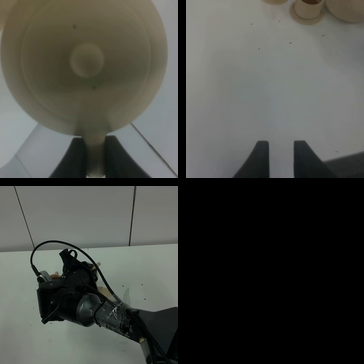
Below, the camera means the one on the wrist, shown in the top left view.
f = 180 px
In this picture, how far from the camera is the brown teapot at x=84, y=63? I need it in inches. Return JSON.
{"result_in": 5.5}
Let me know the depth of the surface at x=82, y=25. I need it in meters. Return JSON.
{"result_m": 0.132}
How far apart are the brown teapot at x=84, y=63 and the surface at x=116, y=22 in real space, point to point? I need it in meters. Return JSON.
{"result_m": 0.038}
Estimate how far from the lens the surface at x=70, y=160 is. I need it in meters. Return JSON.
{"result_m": 0.086}
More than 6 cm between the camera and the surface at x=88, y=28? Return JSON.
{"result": true}
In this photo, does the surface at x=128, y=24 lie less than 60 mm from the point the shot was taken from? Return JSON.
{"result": false}
